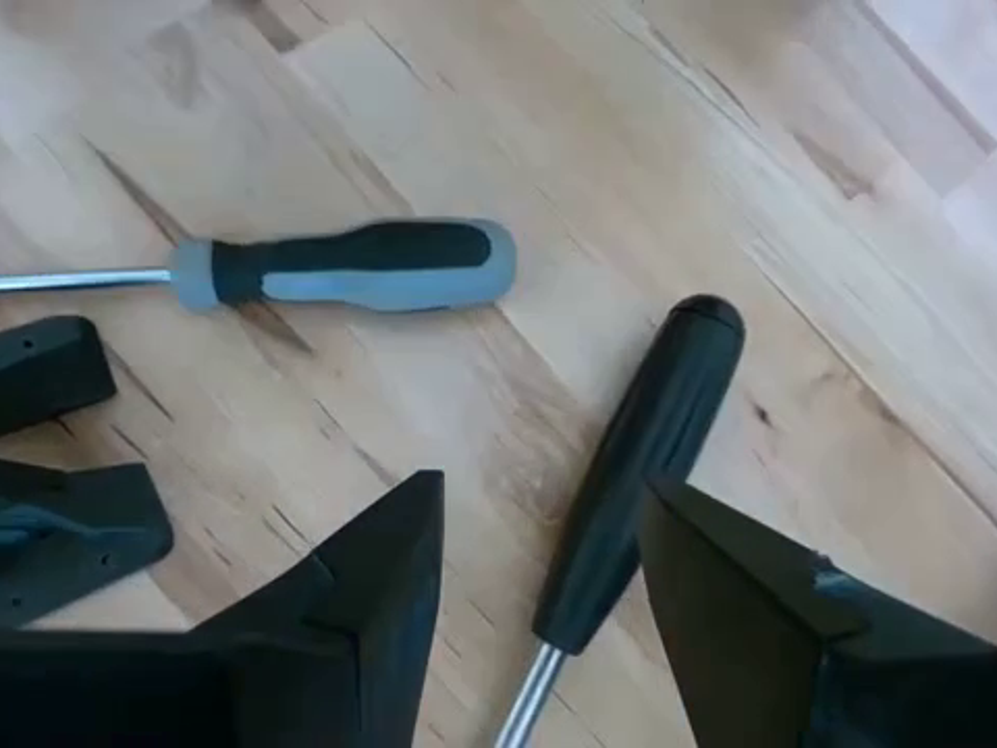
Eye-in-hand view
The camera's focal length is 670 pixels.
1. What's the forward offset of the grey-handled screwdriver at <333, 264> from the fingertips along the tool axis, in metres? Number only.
0.099
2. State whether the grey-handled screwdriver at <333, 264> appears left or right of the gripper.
left
